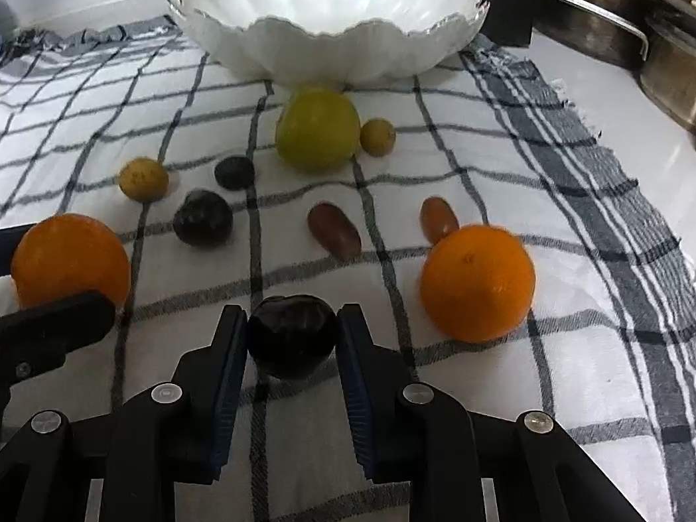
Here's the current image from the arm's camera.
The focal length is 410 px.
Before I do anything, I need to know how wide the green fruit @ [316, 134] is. 4.4 centimeters
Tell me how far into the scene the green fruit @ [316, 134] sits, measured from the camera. 20.8 centimeters
